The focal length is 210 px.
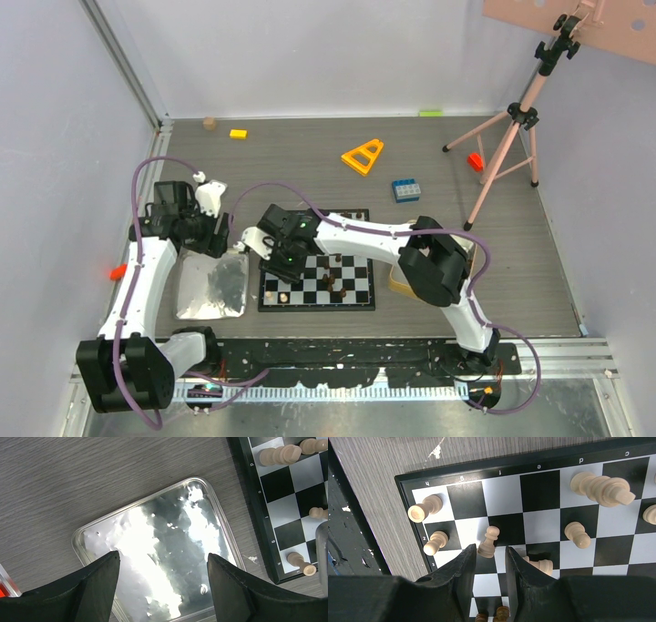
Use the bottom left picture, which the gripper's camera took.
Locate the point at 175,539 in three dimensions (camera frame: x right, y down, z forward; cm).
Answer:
(1.5, 1.3, 26.0)

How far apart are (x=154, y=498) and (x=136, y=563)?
8.9 centimetres

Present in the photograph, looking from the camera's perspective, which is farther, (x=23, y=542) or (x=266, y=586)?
(x=23, y=542)

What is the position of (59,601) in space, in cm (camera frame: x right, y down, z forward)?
(-3.4, 2.4, 6.7)

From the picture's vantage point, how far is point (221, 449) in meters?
0.23

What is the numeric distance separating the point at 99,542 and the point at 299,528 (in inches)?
9.62

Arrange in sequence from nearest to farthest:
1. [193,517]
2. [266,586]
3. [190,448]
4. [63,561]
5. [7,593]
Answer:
1. [266,586]
2. [190,448]
3. [193,517]
4. [63,561]
5. [7,593]

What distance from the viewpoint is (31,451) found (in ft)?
0.78

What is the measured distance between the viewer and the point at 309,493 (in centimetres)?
22.5

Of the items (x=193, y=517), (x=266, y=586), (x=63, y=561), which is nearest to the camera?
(x=266, y=586)

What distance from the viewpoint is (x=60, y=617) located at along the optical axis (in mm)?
67

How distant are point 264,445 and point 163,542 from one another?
156 mm

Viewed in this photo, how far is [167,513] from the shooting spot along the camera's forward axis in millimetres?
251

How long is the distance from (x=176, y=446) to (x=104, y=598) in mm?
182

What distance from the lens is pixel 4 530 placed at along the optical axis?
26.6 cm

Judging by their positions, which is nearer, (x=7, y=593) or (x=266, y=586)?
(x=266, y=586)

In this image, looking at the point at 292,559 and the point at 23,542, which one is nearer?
the point at 292,559

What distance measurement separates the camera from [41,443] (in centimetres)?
23.4

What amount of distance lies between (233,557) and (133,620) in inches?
6.68

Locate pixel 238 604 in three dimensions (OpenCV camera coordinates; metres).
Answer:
(0.032, 0.032, 0.086)

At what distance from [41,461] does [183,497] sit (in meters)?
0.17

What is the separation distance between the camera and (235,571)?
0.10m

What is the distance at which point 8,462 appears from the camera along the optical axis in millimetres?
241
